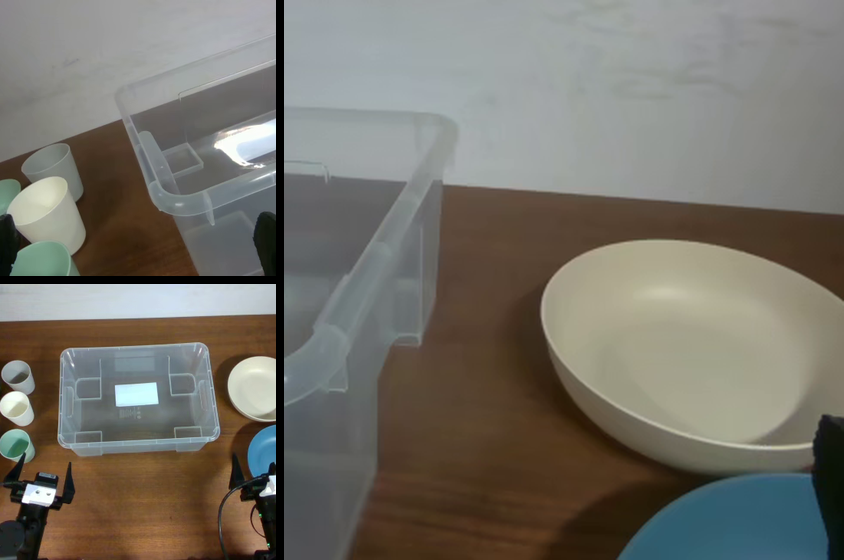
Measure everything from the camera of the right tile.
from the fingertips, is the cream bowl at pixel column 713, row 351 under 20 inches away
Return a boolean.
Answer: True
